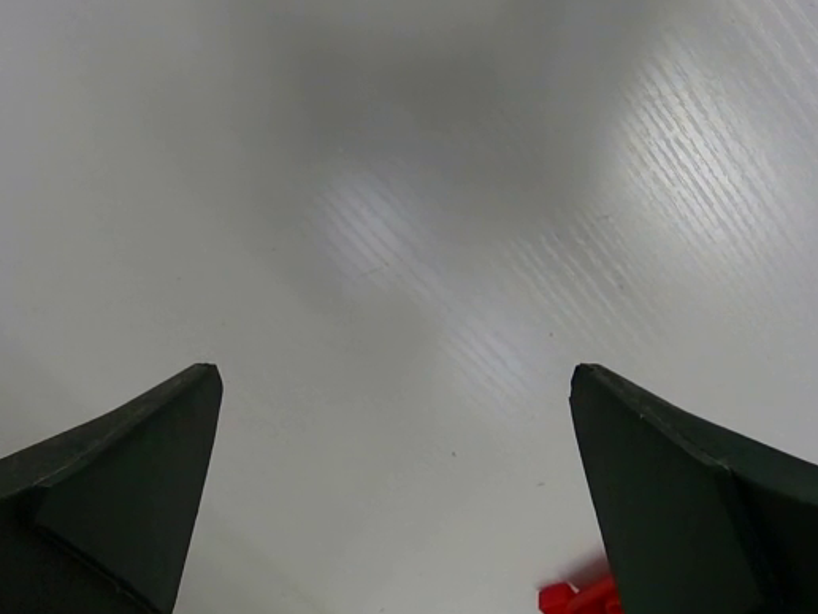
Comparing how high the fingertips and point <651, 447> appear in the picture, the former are higher.
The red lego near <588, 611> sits 206 mm from the gripper's fingertips.
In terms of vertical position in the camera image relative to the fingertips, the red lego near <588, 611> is further down.
